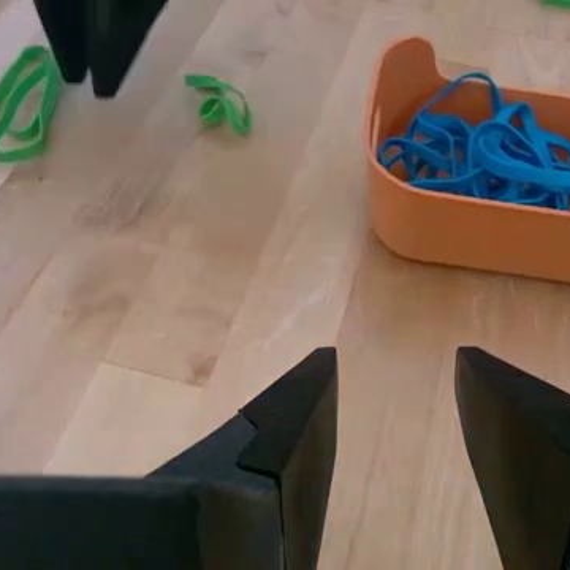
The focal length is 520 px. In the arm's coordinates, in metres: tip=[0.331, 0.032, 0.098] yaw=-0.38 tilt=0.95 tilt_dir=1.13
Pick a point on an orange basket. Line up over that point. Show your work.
Orange basket: pixel (548, 222)
Spot straight below the gripper: (357, 493)
Error right in the image ~ 0.071 m
Error up in the image ~ 0.089 m
Image right, in the arm's axes = (cos(yaw), sin(yaw)) = (cos(-0.38), sin(-0.38)) = (0.929, -0.371)
Image up, in the arm's axes = (-sin(yaw), cos(yaw)) = (0.371, 0.929)
Move = error right * image right + error up * image up = 0.071 * (0.929, -0.371) + 0.089 * (0.371, 0.929) = (0.099, 0.056) m
Target = tip + move = (0.331, 0.032) + (0.099, 0.056) = (0.430, 0.088) m
Length of the move = sqrt(0.099**2 + 0.056**2) = 0.114 m
Lined up to begin with (within 0.02 m)? 0.114 >= 0.02, so no
